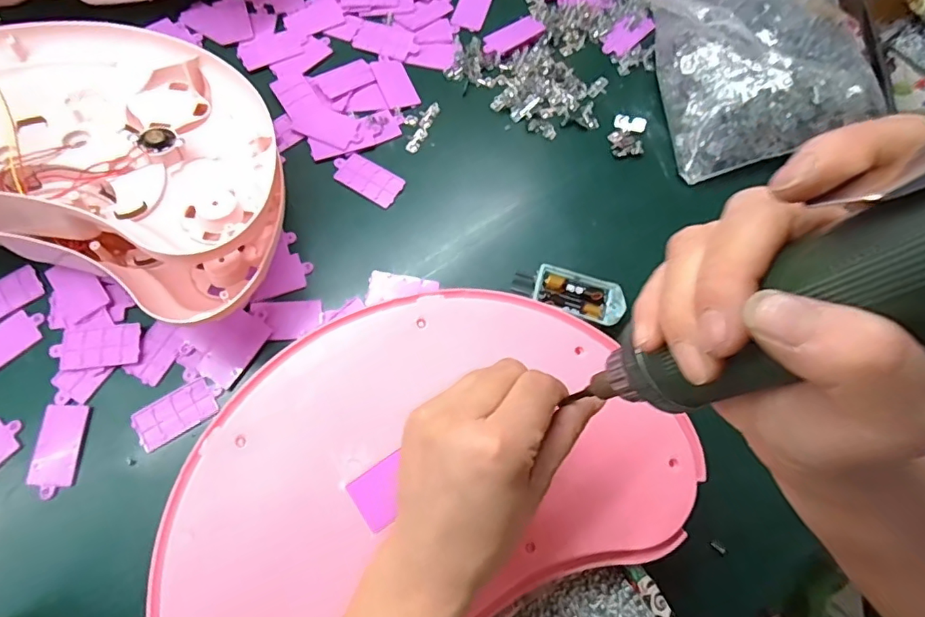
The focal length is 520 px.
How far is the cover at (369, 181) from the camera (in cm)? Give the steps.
Edges: (334, 159), (397, 196)
Physical size ≈ 6.7 cm
Size in the image = √((397 - 334)² + (196 - 159)²) = 73 px
Depth = focal length · physical size / size in the image = 520 · 6.7 / 73 = 47.7 cm
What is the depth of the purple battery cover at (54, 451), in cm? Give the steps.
Edges: (68, 404), (44, 500)
Physical size ≈ 7.5 cm
Size in the image = √((68 - 44)² + (500 - 404)²) = 99 px
Depth = focal length · physical size / size in the image = 520 · 7.5 / 99 = 39.4 cm
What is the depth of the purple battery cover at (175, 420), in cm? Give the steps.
Edges: (137, 436), (219, 390)
Physical size ≈ 7.4 cm
Size in the image = √((219 - 137)² + (436 - 390)²) = 94 px
Depth = focal length · physical size / size in the image = 520 · 7.4 / 94 = 40.9 cm
